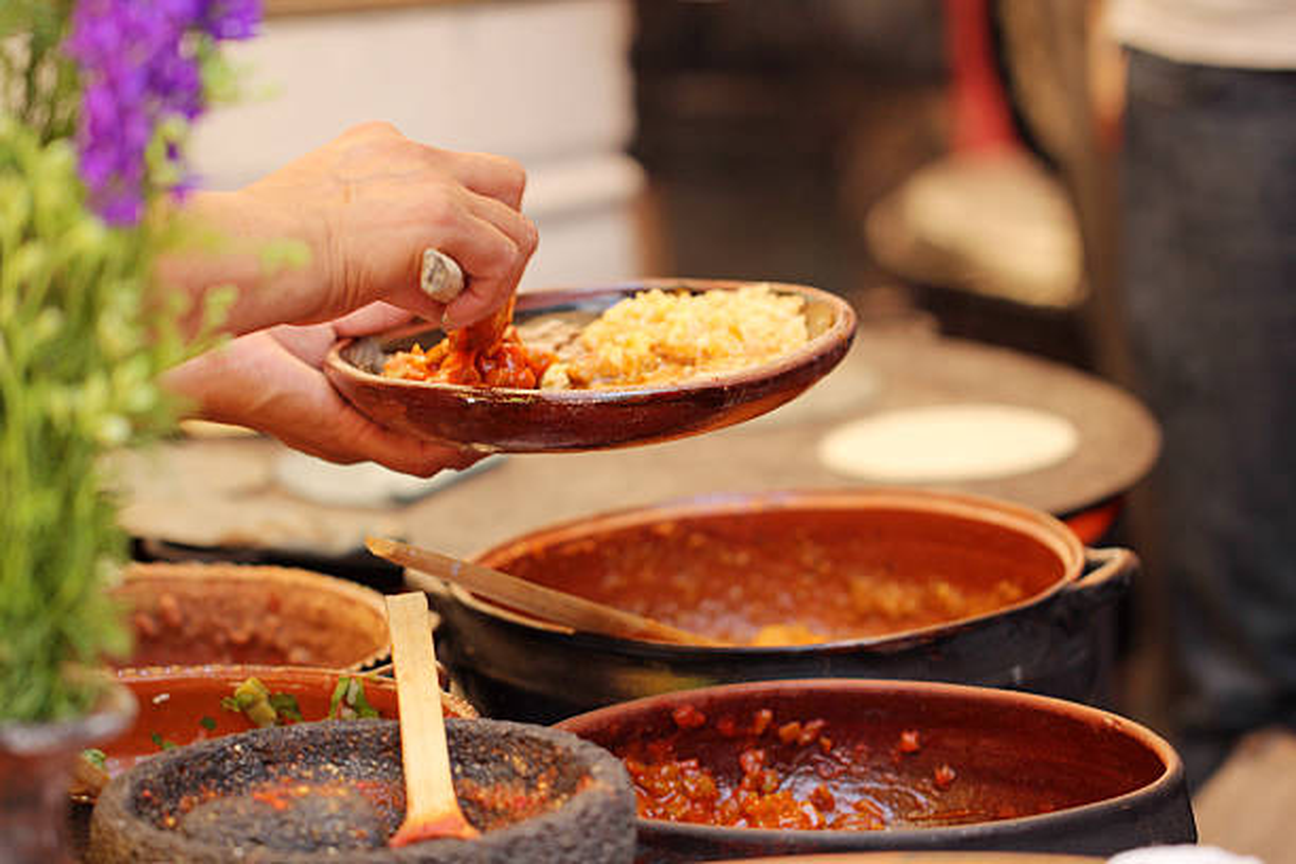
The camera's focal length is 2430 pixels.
(1) Along its longest axis, how long is the tortilla at (949, 443)?
a. 17.4 centimeters b. 10.2 centimeters c. 29.8 centimeters d. 50.9 centimeters
Solution: a.
(2) how long is the rim of clay pot at (920, 691) actually, not in the image
a. 25.0 centimeters b. 14.5 centimeters
Solution: a.
(3) What's the z-distance of the food on plate at (621, 344) from the camera?
a. 110.3 centimeters b. 222.5 centimeters
Solution: a.
(4) How far off is the tortilla at (949, 443) from whoever took this picture?
a. 413.7 centimeters b. 163.7 centimeters c. 260.2 centimeters
Solution: b.
